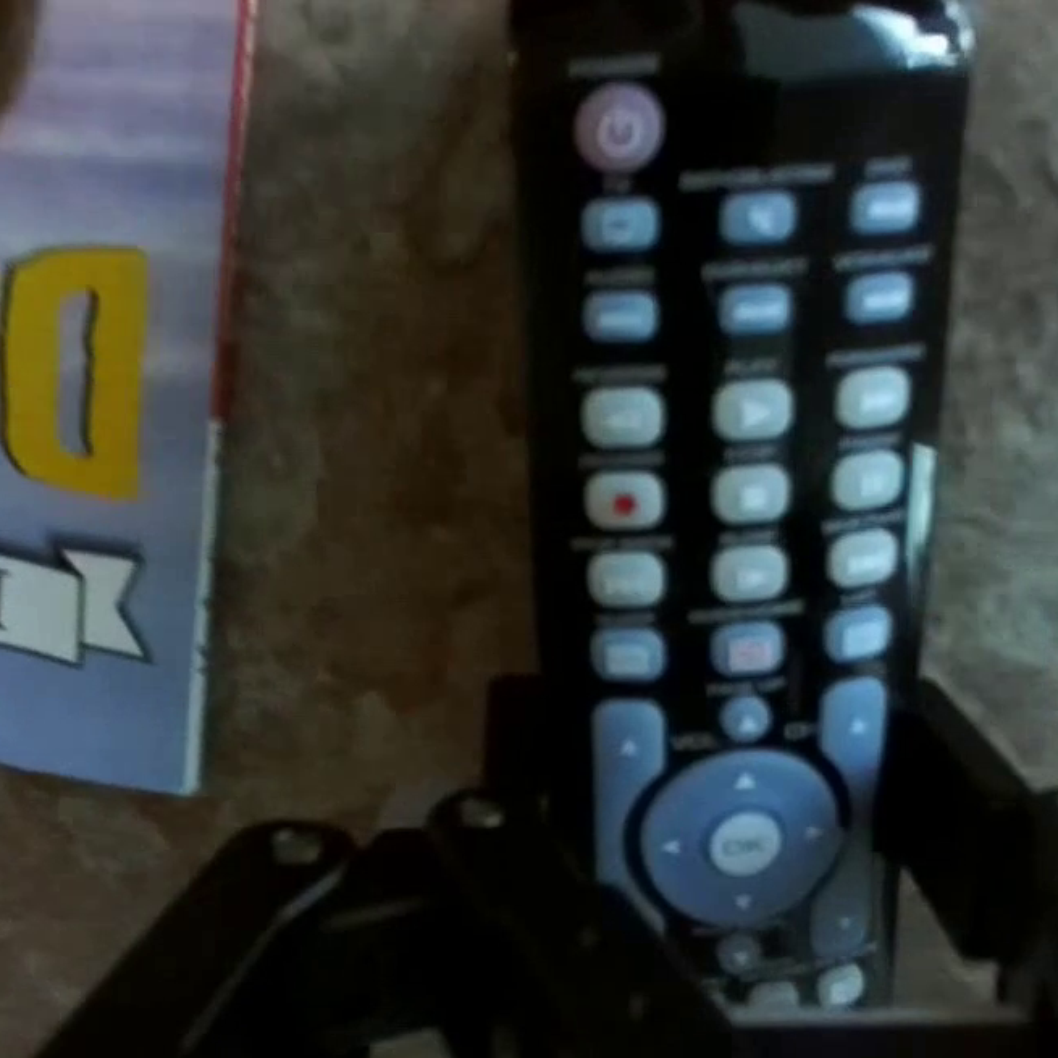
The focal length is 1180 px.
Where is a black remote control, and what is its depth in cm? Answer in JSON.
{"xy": [738, 126], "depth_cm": 11.7}
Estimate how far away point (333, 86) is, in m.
0.140
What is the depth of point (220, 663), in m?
0.171
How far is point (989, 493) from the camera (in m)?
0.156
